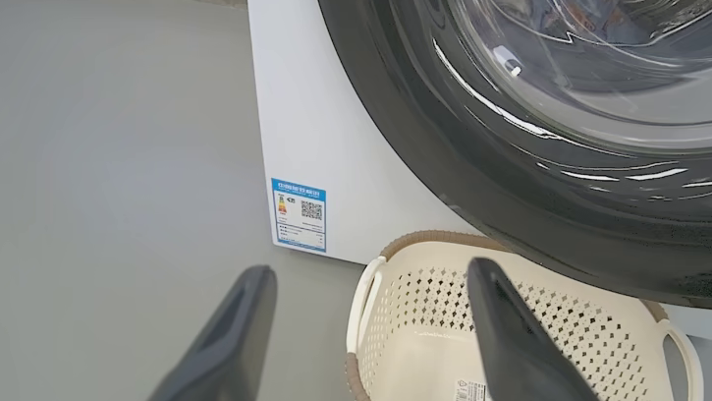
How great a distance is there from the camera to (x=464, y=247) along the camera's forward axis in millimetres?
497

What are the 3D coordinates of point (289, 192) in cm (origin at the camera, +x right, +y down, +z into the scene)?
(-7.8, -0.9, 55.6)

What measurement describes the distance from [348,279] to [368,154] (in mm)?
200

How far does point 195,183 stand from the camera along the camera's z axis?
73.3 cm

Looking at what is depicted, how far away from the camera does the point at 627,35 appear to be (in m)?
0.369

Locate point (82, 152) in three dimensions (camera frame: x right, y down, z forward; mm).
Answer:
(-430, -74, 769)

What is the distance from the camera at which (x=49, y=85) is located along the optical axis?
2.948 ft

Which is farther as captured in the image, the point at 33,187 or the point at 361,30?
the point at 33,187

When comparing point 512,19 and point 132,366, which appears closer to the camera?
point 512,19

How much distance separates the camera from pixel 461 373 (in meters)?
0.525

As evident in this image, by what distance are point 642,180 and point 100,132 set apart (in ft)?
2.591

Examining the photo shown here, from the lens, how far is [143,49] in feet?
3.337

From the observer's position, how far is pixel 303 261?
63.9 centimetres

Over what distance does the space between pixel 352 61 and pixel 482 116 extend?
11.6cm

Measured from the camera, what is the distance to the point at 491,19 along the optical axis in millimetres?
374

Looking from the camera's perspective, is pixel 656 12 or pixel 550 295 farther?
pixel 550 295

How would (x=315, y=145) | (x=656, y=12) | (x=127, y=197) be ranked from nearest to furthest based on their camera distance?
1. (x=656, y=12)
2. (x=315, y=145)
3. (x=127, y=197)

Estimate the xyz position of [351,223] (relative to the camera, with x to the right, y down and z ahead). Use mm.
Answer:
(-8, 28, 563)

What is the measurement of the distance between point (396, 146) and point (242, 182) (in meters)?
0.376

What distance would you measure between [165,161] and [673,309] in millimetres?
723

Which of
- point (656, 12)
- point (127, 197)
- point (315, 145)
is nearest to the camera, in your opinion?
point (656, 12)

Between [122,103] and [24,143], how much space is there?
16.4 cm

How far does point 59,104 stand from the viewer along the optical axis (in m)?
0.857
